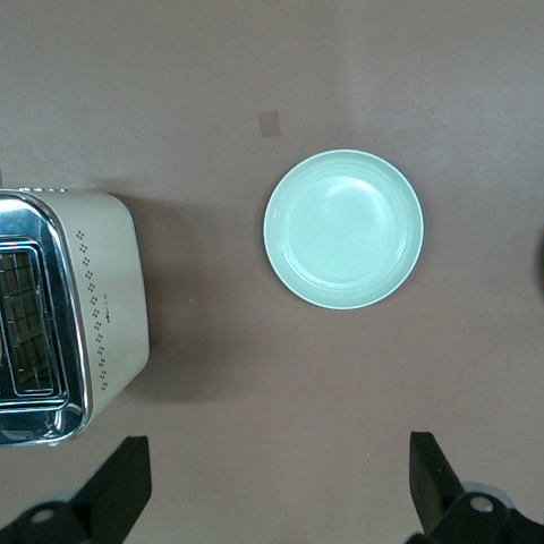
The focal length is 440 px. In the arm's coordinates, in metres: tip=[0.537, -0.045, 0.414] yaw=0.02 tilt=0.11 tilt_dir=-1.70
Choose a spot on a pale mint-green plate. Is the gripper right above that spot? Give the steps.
Pale mint-green plate: at (343, 218)
Spot straight below the gripper: (308, 261)
Error right in the picture ≈ 0.047 m
Error up in the picture ≈ 0.056 m
Picture right, in the arm's axes = (cos(yaw), sin(yaw)) = (cos(0.02), sin(0.02)) = (1.000, 0.020)
Picture up, in the arm's axes = (-sin(yaw), cos(yaw)) = (-0.020, 1.000)
Move = error right · picture right + error up · picture up = 0.047 · (1.000, 0.020) + 0.056 · (-0.020, 1.000) = (0.046, 0.057) m
Target = tip + move = (0.537, -0.045) + (0.046, 0.057) = (0.583, 0.012) m
Length of the move = √(0.046² + 0.057²) = 0.073 m
Lined up (within 0.02 m)? 0.073 ≥ 0.02, so no
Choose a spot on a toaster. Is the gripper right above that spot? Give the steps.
Toaster: at (51, 254)
Spot straight below the gripper: (308, 261)
Error right in the picture ≈ -0.227 m
Error up in the picture ≈ 0.040 m
Picture right, in the arm's axes = (cos(yaw), sin(yaw)) = (cos(0.02), sin(0.02)) = (1.000, 0.020)
Picture up, in the arm's axes = (-sin(yaw), cos(yaw)) = (-0.020, 1.000)
Move = error right · picture right + error up · picture up = -0.227 · (1.000, 0.020) + 0.040 · (-0.020, 1.000) = (-0.228, 0.035) m
Target = tip + move = (0.537, -0.045) + (-0.228, 0.035) = (0.309, -0.010) m
Length of the move = √((-0.228)² + 0.035²) = 0.231 m
Lined up (within 0.02 m)? 0.231 ≥ 0.02, so no
